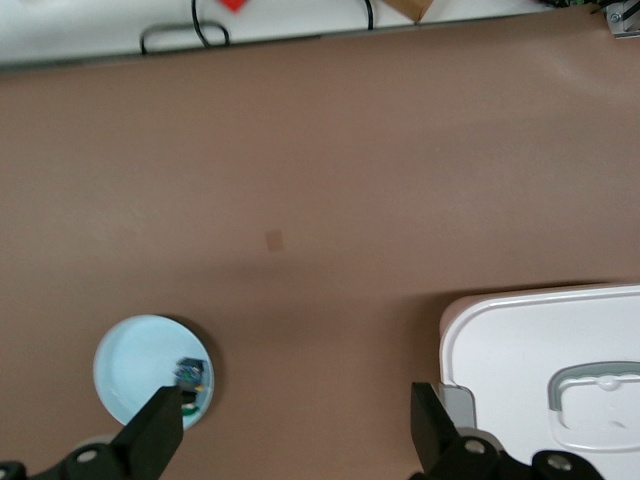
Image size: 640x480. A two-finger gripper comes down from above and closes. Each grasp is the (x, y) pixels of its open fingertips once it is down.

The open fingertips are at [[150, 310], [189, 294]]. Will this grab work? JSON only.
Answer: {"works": false, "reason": "slips"}

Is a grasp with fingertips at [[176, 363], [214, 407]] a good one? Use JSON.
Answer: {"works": true}

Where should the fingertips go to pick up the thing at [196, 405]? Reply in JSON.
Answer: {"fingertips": [[173, 367], [217, 350]]}

